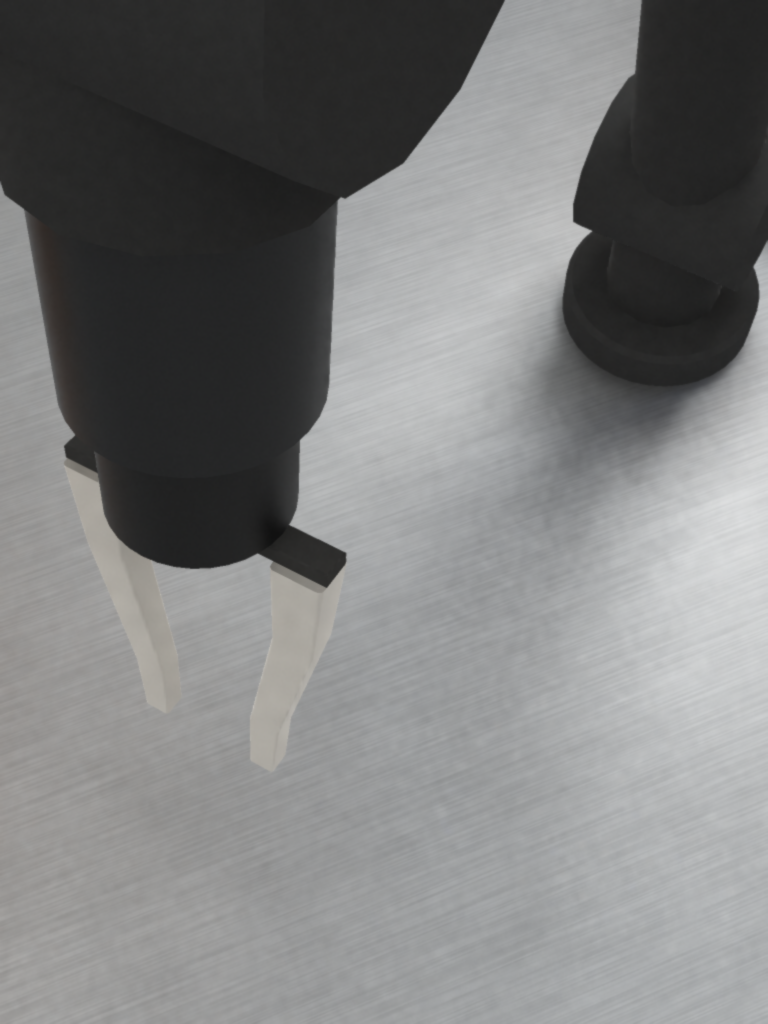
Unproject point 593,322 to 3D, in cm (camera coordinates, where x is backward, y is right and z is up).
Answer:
(-89.5, 14.6, 13.2)

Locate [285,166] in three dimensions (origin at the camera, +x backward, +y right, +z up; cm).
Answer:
(-21.0, -1.6, 5.6)

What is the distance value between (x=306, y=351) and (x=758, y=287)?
2.242 ft

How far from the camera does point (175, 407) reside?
0.291 metres

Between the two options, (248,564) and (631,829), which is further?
(248,564)

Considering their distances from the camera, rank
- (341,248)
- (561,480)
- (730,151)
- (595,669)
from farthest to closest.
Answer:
1. (341,248)
2. (561,480)
3. (595,669)
4. (730,151)

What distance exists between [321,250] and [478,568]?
22.70 inches

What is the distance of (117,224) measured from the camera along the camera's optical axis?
24.9 cm

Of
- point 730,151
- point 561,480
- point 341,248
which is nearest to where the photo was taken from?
point 730,151

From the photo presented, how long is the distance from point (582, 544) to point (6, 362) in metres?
0.436

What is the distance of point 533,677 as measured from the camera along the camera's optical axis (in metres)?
0.810

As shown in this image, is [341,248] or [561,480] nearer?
[561,480]

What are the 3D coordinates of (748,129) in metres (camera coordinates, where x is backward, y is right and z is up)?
(-0.709, 0.201, 0.211)

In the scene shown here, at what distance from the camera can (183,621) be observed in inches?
32.89

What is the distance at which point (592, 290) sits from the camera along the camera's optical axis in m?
0.908

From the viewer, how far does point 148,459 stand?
30.6 centimetres

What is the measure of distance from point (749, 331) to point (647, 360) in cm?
9.4

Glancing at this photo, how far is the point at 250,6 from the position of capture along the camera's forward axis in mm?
181

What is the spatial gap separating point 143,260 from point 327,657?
57.9 centimetres

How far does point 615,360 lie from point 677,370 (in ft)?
0.141

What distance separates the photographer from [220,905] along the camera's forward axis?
2.460 ft

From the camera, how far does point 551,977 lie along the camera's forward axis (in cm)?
72.6
